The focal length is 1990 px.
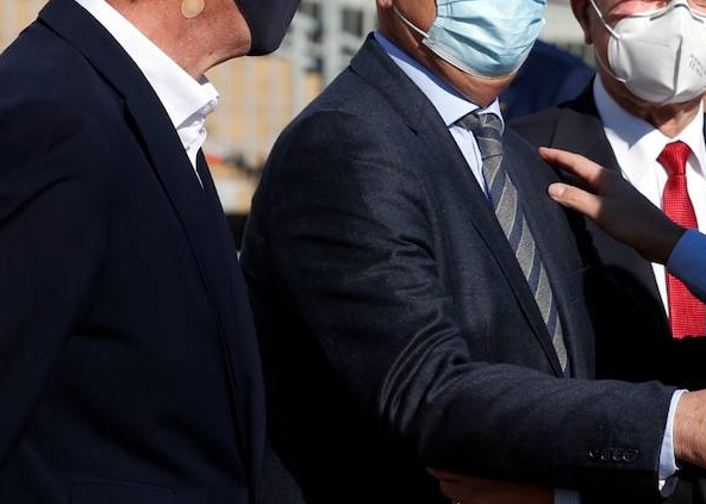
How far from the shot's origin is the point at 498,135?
353cm

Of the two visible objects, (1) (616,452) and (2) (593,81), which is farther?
(2) (593,81)

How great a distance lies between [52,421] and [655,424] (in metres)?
0.88

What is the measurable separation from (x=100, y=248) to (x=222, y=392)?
0.28 m

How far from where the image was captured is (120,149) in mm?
2908

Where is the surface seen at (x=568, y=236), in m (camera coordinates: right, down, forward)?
(0.40, -0.03, 3.66)

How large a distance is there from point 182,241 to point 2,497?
442 millimetres

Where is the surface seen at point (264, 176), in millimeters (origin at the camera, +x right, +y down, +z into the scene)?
(-142, -122, 3229)

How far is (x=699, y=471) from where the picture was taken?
9.86 feet

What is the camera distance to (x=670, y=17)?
14.1ft

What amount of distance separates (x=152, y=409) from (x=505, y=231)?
767 millimetres

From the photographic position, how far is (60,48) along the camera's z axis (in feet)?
9.86

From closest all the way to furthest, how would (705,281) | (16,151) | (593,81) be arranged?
1. (16,151)
2. (705,281)
3. (593,81)

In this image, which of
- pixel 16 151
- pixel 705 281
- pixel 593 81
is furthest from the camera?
pixel 593 81

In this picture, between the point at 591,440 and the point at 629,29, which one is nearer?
the point at 591,440

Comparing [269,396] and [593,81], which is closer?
[269,396]

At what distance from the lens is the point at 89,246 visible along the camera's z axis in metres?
2.81

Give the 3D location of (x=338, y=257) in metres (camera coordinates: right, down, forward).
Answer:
(-0.02, 0.01, 3.06)

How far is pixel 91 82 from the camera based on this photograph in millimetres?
2948

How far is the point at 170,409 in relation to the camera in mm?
2864

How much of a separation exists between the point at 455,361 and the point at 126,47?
2.30 ft

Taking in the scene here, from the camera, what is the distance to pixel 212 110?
320cm

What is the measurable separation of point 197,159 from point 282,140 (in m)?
0.14
